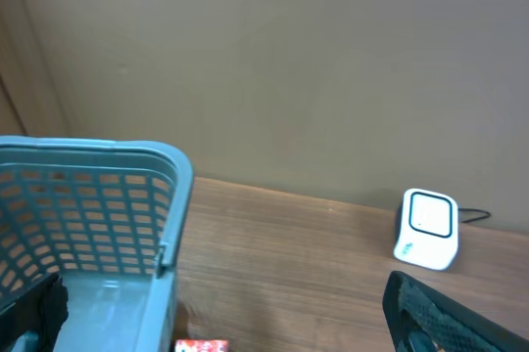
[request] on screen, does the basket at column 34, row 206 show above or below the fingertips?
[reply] above
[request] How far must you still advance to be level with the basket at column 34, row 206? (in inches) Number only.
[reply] 11.9
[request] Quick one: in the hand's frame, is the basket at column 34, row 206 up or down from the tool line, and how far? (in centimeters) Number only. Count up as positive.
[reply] -15.7
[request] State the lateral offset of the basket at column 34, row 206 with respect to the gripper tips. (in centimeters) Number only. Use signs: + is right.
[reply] -26.5
